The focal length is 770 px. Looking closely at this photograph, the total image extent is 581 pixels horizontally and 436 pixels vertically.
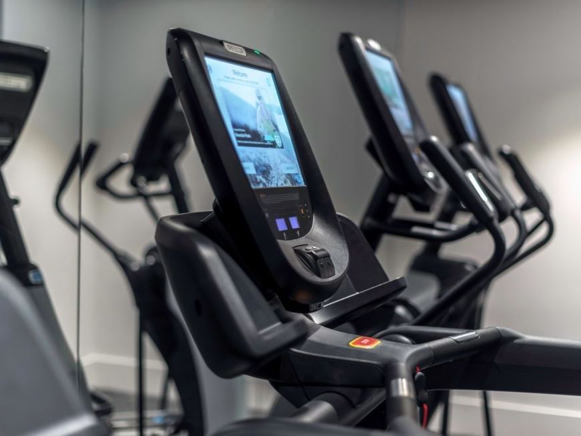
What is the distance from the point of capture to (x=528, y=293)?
3811mm

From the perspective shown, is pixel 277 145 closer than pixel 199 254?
No

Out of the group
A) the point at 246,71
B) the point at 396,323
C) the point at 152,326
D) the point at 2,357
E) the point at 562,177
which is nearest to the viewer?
the point at 2,357

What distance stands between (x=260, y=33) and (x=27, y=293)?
5.93 feet

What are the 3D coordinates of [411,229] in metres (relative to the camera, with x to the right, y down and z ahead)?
(0.36, 0.03, 2.25)

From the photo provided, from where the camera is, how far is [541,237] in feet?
12.5

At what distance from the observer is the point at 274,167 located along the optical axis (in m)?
1.27

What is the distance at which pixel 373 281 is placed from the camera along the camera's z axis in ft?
4.89

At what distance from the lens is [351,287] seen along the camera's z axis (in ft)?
4.77

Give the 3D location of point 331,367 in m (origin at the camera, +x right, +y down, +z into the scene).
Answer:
(0.06, 0.22, 1.12)

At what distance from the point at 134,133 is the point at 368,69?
225 cm

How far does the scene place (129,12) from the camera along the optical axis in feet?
11.7

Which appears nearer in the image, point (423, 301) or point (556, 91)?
point (423, 301)

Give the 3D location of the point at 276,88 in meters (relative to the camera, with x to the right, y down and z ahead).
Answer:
(-0.03, -0.23, 1.39)

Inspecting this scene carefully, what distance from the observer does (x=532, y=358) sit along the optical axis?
1379mm

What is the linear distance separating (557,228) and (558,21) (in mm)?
999

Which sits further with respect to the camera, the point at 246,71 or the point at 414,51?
the point at 414,51

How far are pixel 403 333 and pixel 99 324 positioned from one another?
2937mm

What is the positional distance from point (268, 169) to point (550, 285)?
2853 millimetres

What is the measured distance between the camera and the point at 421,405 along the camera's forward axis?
118cm

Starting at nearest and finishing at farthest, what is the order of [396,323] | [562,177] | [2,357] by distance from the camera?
1. [2,357]
2. [396,323]
3. [562,177]

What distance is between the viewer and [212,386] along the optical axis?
315 centimetres

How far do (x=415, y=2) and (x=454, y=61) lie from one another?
0.39m
